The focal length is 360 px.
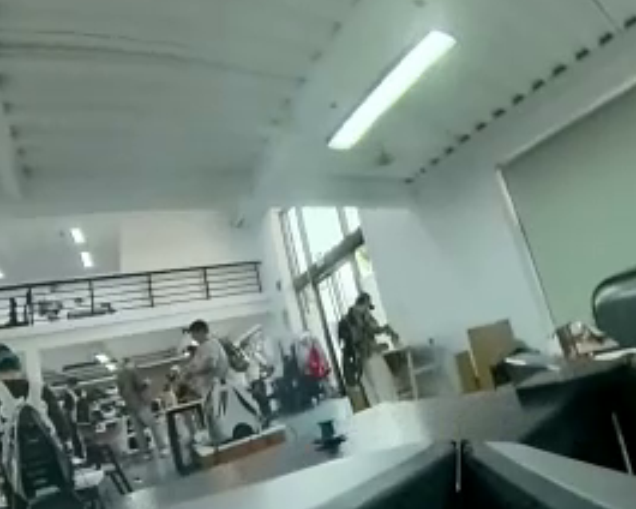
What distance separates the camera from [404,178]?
453.1 centimetres

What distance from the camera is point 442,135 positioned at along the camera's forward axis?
3599 millimetres

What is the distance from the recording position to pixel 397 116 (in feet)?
10.393

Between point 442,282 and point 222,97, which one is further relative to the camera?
point 442,282

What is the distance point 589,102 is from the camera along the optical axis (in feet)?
8.284

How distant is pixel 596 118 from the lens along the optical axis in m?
2.644

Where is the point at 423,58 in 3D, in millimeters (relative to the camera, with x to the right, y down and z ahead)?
(562, -1195, 1991)

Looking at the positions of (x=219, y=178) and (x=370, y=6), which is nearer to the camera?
(x=370, y=6)

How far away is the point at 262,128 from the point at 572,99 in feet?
9.203

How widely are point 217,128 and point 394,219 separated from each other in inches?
107.65

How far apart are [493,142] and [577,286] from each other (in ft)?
5.973

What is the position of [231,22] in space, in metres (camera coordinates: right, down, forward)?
(-0.573, -1.310, 2.018)

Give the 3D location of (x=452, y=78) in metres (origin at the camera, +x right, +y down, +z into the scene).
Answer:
(1.021, -1.497, 2.711)

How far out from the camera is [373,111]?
2467 mm

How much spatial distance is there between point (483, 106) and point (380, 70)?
1.281 metres

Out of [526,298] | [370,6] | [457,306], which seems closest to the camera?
[370,6]

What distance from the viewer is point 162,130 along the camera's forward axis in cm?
282.1

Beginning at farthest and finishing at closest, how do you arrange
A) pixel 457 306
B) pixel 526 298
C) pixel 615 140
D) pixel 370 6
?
pixel 457 306, pixel 526 298, pixel 615 140, pixel 370 6

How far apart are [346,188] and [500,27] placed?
8.016 feet

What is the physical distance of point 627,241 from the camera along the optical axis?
8.386ft

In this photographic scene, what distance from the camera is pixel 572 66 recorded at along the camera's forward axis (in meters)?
2.570

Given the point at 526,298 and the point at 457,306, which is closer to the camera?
the point at 526,298

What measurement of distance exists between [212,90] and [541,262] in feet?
11.252
